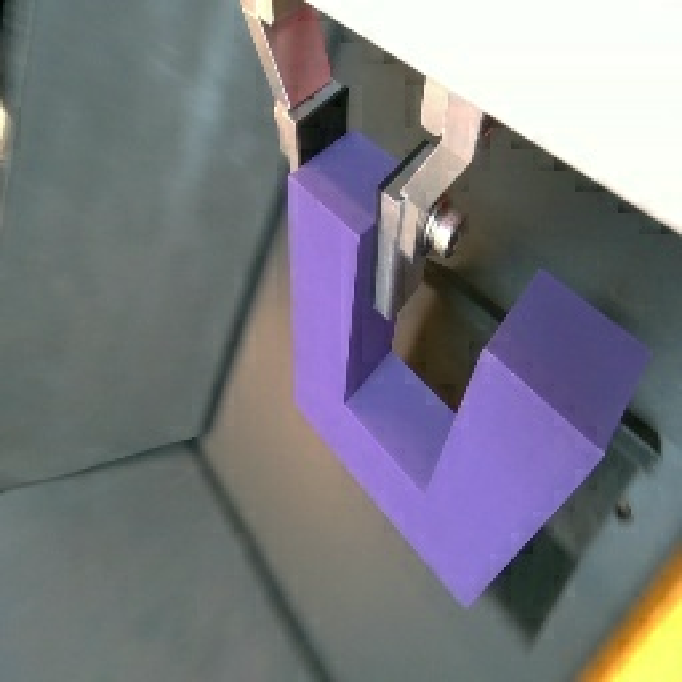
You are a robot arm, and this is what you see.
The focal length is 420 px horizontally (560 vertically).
### If I'm looking through this camera, how far away is pixel (38,376)?
(A) 7.8 centimetres
(B) 37.0 centimetres
(C) 17.0 centimetres
(D) 80.9 centimetres
(B) 37.0 centimetres

### What's the distance from my viewpoint to pixel (302,257)?
(A) 14.5 centimetres
(B) 29.1 centimetres
(A) 14.5 centimetres

### distance camera pixel (19,419)
(A) 71.7 centimetres
(B) 38.1 centimetres
(B) 38.1 centimetres

### How far apart are pixel (302,257) and pixel (582,571) in real space, point to point?
(A) 10.1 centimetres
(B) 3.1 centimetres
(C) 5.6 centimetres
(D) 18.3 centimetres
(D) 18.3 centimetres

